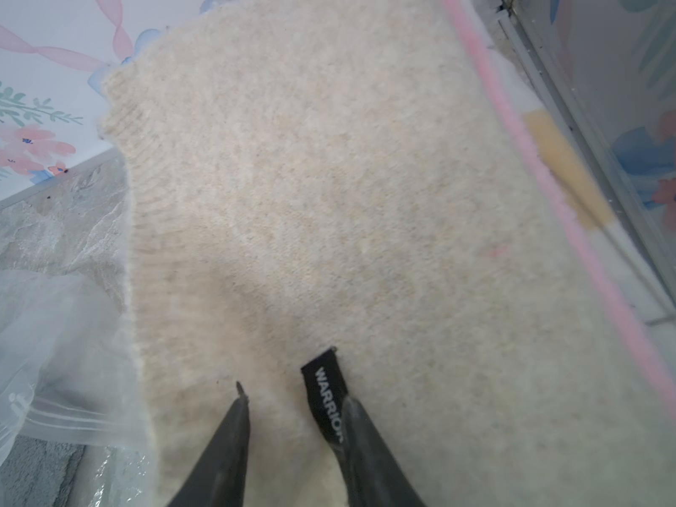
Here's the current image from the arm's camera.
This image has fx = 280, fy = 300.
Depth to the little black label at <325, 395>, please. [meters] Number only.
0.105
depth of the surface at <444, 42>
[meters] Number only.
0.131
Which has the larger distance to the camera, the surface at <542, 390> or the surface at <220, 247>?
surface at <220, 247>
